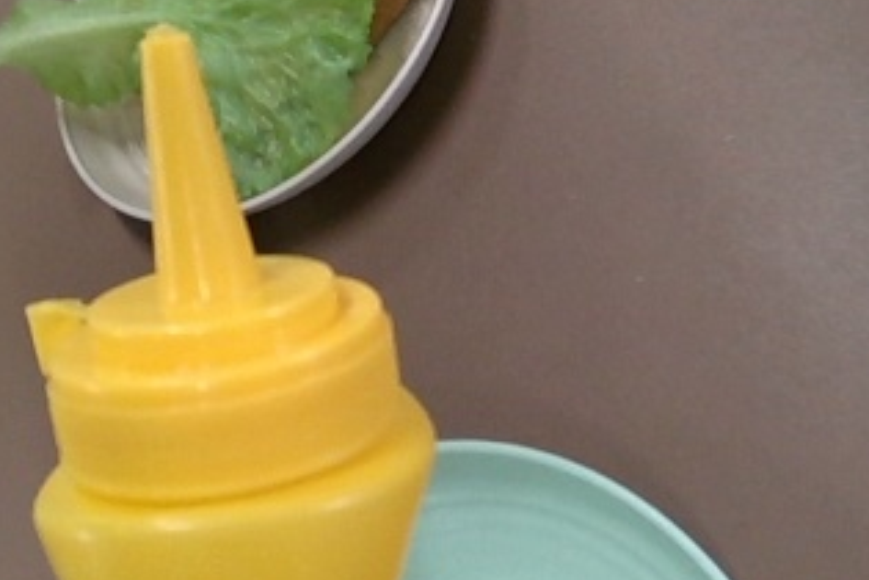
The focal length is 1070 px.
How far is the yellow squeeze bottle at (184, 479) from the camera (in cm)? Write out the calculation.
True size ≈ 3.7 cm
Endpoints: (46, 485), (429, 470)
Size in the image = √((429 − 46)² + (485 − 470)²) = 383 px
Distance = focal length × true size ÷ size in the image = 1070 × 3.7 ÷ 383 = 10.3 cm
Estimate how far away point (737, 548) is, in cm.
28.2
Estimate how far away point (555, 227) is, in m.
0.342
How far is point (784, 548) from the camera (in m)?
0.276
